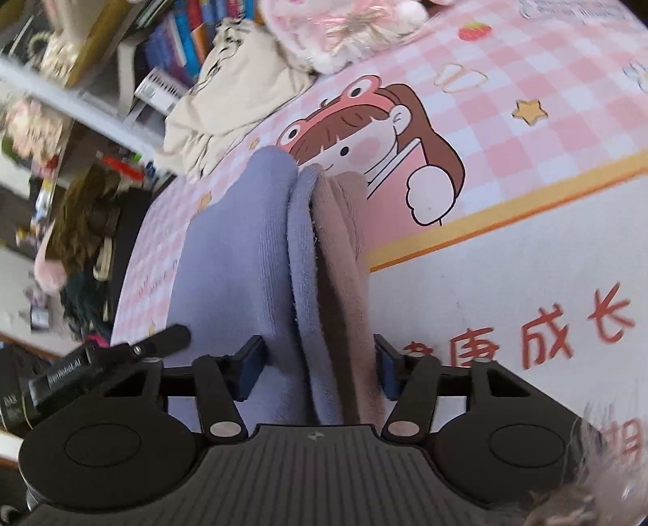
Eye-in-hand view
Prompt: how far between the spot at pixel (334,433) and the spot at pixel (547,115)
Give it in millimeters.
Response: Roughly 210 mm.

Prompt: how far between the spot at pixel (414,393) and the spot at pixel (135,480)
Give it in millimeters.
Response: Roughly 66 mm.

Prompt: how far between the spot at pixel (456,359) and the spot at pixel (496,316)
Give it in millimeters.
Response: Roughly 29 mm.

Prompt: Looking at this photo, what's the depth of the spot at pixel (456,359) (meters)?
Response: I'd estimate 0.130 m.

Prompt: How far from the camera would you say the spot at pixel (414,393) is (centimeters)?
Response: Depth: 7.0 cm.

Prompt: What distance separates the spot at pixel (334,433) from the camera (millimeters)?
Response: 54 mm or so.

